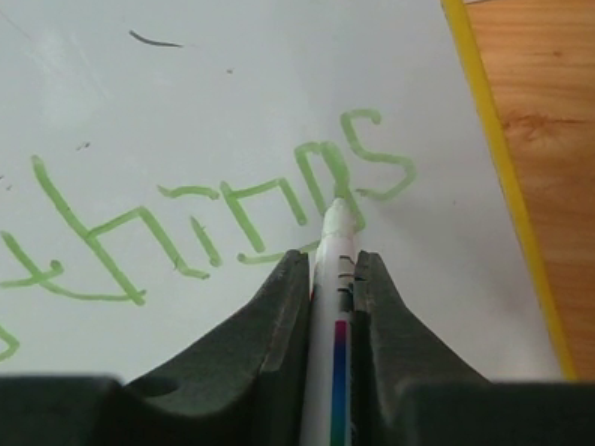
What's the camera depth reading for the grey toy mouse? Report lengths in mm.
I can't spot any grey toy mouse.

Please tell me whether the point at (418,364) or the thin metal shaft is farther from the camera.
There isn't a thin metal shaft in this view.

Please tell me the depth of the white marker as seen from the camera. Report lengths in mm.
158 millimeters

